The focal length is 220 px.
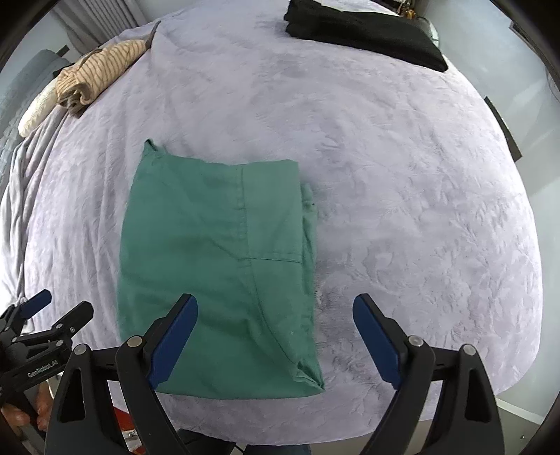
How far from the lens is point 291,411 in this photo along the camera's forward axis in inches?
8.58

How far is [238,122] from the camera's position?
1.070 ft

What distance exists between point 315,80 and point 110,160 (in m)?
0.48

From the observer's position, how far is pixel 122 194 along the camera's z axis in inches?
13.49

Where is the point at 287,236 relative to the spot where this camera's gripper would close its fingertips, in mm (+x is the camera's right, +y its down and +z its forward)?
(10, -44, 109)

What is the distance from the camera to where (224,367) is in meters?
0.21

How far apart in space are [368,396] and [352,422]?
0.05 m

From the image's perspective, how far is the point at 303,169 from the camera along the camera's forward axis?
29.3 centimetres

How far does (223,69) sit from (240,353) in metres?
0.55

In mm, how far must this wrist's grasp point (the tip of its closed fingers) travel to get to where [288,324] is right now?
95

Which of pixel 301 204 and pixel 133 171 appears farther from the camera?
pixel 133 171

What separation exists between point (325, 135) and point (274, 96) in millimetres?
131

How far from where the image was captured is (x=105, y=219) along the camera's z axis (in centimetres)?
33.7

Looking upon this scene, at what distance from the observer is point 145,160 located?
0.30 metres

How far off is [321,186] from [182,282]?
22.0 cm

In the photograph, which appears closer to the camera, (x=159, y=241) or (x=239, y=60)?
(x=159, y=241)

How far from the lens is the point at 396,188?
26.8cm

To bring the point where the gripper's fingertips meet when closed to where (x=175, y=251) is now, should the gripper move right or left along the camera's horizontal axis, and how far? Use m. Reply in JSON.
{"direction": "left", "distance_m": 0.130}

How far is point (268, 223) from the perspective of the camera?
0.25 meters

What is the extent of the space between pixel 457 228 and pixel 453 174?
9.4cm

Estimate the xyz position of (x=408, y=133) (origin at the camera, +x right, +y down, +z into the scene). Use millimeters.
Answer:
(222, -186, 281)

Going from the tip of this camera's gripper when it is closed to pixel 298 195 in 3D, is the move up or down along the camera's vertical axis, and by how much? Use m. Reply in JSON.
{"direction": "up", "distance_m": 0.092}

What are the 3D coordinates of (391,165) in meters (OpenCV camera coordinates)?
(0.169, -0.115, 0.275)

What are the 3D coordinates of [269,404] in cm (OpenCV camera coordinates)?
(-1.0, 20.6, 22.4)

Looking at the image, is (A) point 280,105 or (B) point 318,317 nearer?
(B) point 318,317
